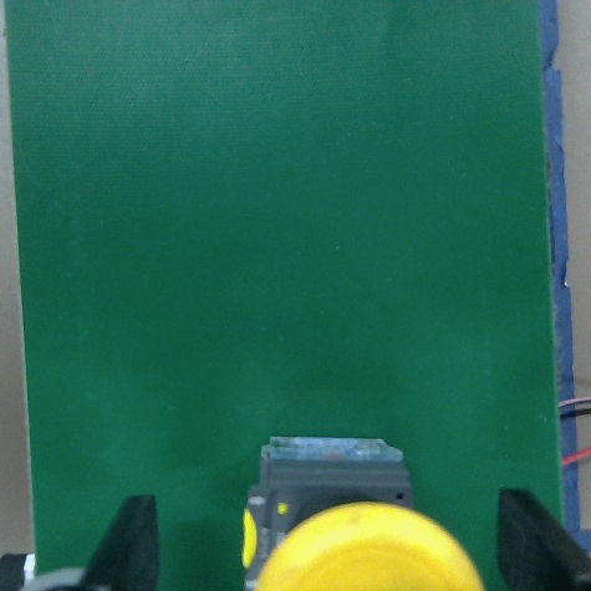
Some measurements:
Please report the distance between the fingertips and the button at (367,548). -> 38 millimeters.
